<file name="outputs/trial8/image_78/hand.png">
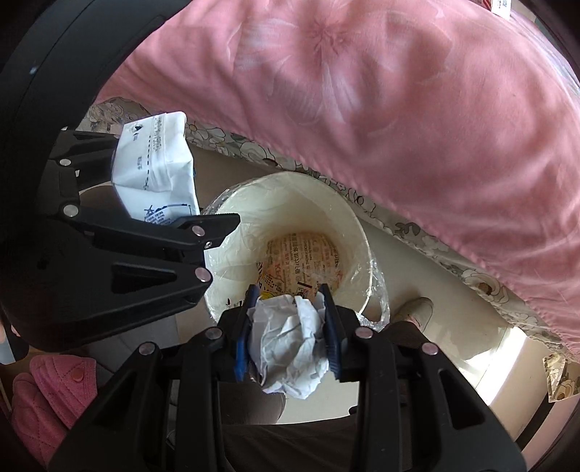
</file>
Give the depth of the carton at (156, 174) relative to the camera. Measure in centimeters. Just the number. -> 8.0
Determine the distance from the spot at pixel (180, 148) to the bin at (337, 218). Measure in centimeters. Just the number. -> 26.9
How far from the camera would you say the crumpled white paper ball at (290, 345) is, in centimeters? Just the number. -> 7.9
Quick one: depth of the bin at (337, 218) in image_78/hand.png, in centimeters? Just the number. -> 32.3
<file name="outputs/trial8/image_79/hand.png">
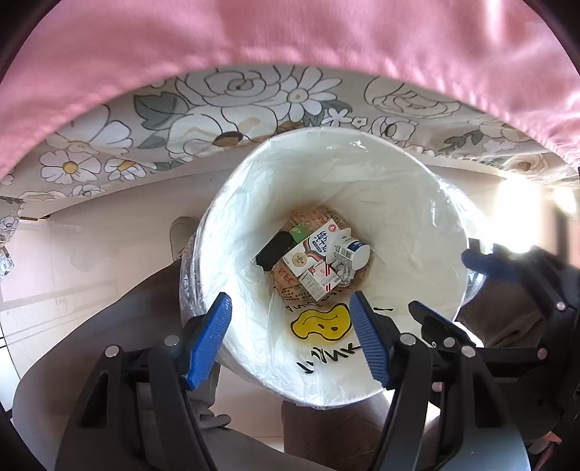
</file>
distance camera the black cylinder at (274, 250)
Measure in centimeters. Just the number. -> 39.4
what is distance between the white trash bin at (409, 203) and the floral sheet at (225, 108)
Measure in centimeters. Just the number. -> 18.7
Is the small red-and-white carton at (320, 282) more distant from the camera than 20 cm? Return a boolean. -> True
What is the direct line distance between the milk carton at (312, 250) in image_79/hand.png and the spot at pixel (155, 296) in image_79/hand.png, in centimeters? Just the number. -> 28.3
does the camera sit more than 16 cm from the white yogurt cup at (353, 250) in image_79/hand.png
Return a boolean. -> True
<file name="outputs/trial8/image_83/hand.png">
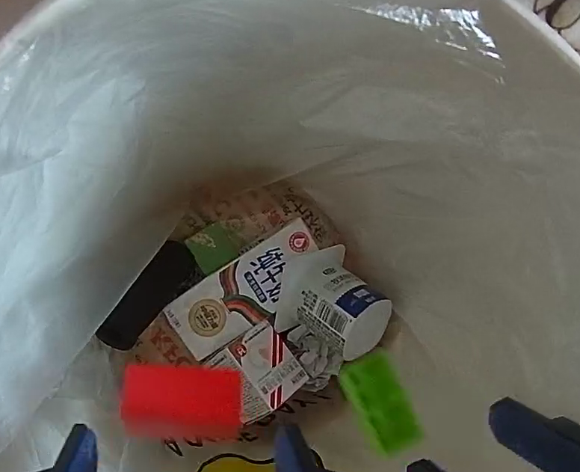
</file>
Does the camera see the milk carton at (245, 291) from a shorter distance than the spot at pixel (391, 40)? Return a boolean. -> False
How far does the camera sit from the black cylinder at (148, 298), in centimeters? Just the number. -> 29.9
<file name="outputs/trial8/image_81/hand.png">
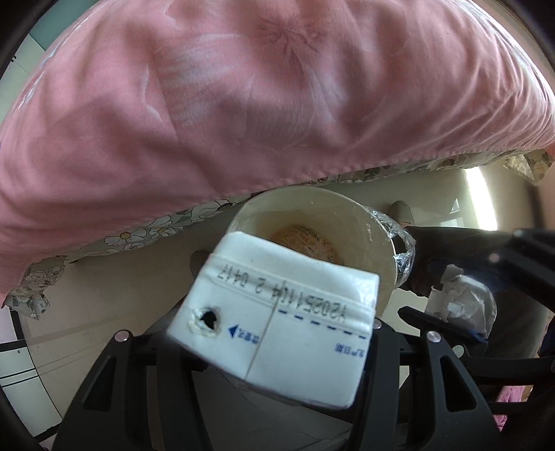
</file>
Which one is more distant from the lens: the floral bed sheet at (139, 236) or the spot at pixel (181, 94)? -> floral bed sheet at (139, 236)
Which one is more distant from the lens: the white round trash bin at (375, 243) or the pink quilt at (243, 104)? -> white round trash bin
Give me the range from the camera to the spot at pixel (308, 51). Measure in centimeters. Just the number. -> 7.7
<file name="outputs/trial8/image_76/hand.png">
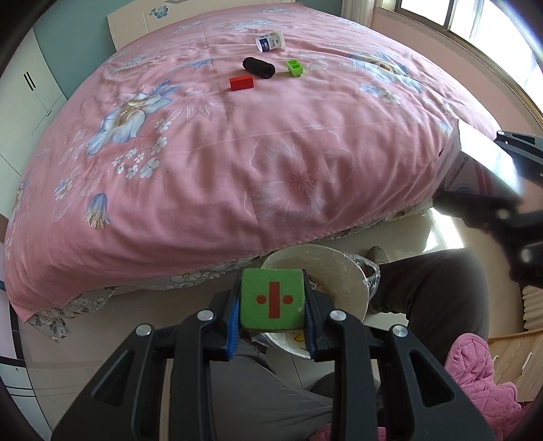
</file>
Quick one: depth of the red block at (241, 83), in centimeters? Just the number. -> 29.5
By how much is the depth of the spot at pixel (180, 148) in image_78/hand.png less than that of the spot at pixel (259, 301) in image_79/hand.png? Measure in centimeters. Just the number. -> 19.0
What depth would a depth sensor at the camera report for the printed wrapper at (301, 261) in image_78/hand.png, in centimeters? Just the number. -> 56.0
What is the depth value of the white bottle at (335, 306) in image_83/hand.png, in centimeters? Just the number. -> 29.8
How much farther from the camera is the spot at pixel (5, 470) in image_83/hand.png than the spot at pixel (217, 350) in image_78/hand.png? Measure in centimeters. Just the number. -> 4.0
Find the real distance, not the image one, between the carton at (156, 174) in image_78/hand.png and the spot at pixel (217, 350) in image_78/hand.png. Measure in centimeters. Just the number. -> 7.5
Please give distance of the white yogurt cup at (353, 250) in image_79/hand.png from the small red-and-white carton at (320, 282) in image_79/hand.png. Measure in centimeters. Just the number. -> 8.1
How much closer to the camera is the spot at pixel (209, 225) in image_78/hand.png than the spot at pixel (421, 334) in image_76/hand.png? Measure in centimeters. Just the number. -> 15.8
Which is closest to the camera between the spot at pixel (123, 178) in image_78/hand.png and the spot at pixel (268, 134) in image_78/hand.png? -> spot at pixel (123, 178) in image_78/hand.png
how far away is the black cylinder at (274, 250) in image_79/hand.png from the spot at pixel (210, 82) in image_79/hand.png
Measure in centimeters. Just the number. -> 32.1
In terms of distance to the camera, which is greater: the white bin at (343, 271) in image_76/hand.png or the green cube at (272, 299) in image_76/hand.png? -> white bin
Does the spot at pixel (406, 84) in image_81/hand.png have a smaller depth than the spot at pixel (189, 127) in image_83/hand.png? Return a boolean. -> True
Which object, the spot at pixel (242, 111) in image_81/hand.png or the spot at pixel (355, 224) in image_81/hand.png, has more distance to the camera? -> spot at pixel (355, 224) in image_81/hand.png
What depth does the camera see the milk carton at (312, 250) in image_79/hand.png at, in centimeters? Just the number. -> 41.0
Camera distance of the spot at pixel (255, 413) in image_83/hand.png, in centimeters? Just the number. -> 30.4
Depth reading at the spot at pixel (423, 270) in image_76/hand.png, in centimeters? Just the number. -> 36.7
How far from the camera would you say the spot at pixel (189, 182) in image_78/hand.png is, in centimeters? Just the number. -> 9.3
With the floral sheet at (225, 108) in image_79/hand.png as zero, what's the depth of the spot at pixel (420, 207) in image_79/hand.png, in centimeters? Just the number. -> 6.3
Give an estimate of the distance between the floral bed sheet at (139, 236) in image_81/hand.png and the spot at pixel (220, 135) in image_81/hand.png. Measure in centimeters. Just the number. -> 22.7
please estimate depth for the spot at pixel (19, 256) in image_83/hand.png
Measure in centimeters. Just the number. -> 11.3
